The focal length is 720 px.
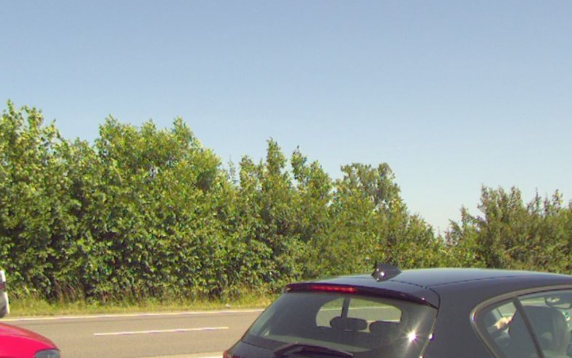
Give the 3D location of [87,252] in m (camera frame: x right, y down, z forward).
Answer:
(-5.85, 2.05, 20.61)

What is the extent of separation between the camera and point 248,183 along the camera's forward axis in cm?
2633

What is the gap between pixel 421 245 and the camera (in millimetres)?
29796

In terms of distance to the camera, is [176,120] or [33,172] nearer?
[33,172]

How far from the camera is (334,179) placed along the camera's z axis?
28460mm

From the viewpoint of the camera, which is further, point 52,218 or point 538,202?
point 538,202

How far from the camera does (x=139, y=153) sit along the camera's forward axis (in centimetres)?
2385

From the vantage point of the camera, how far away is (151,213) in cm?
2222

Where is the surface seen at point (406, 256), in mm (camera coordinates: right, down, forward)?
(4961, 3162, 30671)

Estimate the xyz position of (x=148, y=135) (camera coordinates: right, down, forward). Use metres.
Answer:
(-4.54, -1.38, 23.61)

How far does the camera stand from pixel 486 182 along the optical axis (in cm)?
3566

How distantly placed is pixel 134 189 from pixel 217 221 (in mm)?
3492

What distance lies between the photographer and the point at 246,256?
24255 millimetres

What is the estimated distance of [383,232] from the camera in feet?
104

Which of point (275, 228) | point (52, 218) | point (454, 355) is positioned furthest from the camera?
point (275, 228)

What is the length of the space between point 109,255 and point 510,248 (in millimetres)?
19554

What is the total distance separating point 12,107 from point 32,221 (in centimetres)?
341

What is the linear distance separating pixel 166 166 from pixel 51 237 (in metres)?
4.44

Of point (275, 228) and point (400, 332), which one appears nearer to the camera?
point (400, 332)

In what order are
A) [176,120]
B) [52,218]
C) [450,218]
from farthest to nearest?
[450,218] → [176,120] → [52,218]

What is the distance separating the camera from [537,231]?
115ft

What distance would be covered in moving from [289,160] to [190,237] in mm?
8206

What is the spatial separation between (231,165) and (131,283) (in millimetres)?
8051
